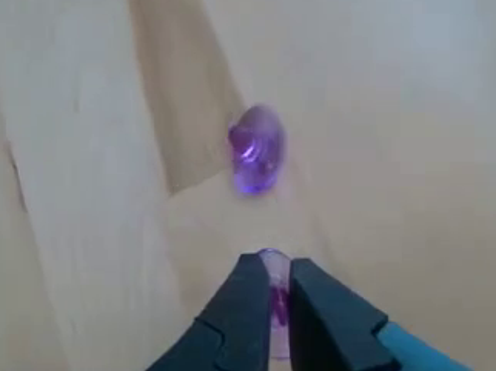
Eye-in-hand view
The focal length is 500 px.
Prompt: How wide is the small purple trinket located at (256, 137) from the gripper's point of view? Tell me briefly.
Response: The true width of the small purple trinket located at (256, 137) is 15 millimetres.

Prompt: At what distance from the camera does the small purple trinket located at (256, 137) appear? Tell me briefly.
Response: The small purple trinket located at (256, 137) has a depth from the camera of 141 millimetres.

